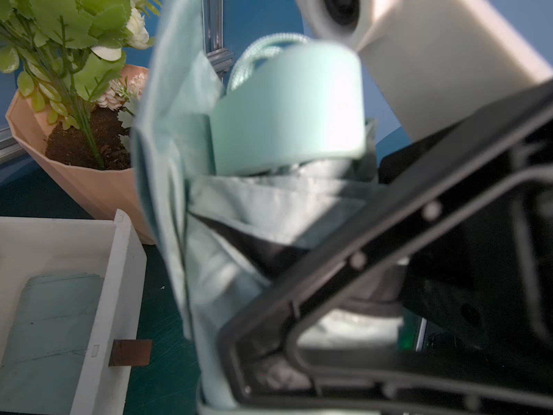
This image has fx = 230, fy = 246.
Am I right that the point at [431, 394] is closer to the camera than the open drawer @ [118, 272], or not? (yes/no) Yes
What's the range from the camera to the point at [72, 186] (mm)? 266mm
Does the point at [88, 320] appear closer to the camera than the point at [77, 158] in this picture? (yes/no) Yes
depth of the point at [62, 176]
Measure in mm. 257mm
What is the depth value of the point at [55, 333] (mm)? 216mm
what depth is the point at [41, 30] at
Measure in mm. 222mm
Give me the direct distance from the open drawer @ [118, 272] to the point at [88, 320]. Measure in mm. 53mm
